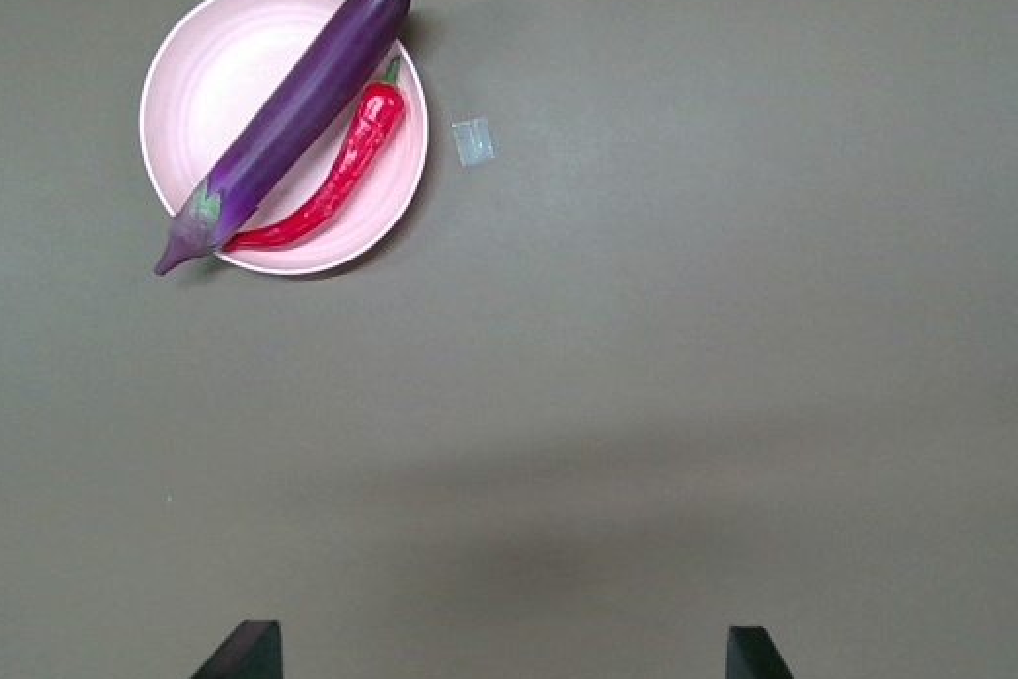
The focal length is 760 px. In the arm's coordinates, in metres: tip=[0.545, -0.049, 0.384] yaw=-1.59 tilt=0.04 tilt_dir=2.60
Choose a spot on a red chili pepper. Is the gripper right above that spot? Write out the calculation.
Red chili pepper: at (383, 106)
Where the gripper would land: (553, 372)
Error right in the image ≈ -0.112 m
Error up in the image ≈ 0.187 m
Image right, in the arm's axes = (cos(yaw), sin(yaw)) = (cos(-1.59), sin(-1.59)) = (-0.019, -1.000)
Image up, in the arm's axes = (-sin(yaw), cos(yaw)) = (1.000, -0.019)
Move = error right × image right + error up × image up = -0.112 × (-0.019, -1.000) + 0.187 × (1.000, -0.019) = (0.189, 0.108) m
Goal = tip + move = (0.545, -0.049) + (0.189, 0.108) = (0.734, 0.059) m
Distance to move = √(0.189² + 0.108²) = 0.218 m
Lined up (within 0.02 m)? 0.218 ≥ 0.02, so no
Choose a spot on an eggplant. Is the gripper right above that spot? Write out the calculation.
Eggplant: at (357, 38)
Where the gripper would land: (553, 372)
Error right in the image ≈ -0.120 m
Error up in the image ≈ 0.226 m
Image right, in the arm's axes = (cos(yaw), sin(yaw)) = (cos(-1.59), sin(-1.59)) = (-0.019, -1.000)
Image up, in the arm's axes = (-sin(yaw), cos(yaw)) = (1.000, -0.019)
Move = error right × image right + error up × image up = -0.120 × (-0.019, -1.000) + 0.226 × (1.000, -0.019) = (0.228, 0.116) m
Goal = tip + move = (0.545, -0.049) + (0.228, 0.116) = (0.773, 0.067) m
Distance to move = √(0.228² + 0.116²) = 0.256 m
Lined up (within 0.02 m)? 0.256 ≥ 0.02, so no
